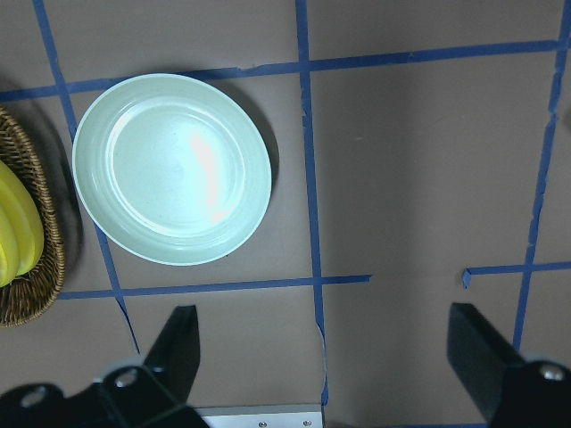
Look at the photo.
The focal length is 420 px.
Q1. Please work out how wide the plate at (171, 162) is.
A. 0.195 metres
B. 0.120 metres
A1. A

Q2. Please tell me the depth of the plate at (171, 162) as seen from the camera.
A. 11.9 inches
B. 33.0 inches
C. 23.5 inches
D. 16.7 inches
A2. D

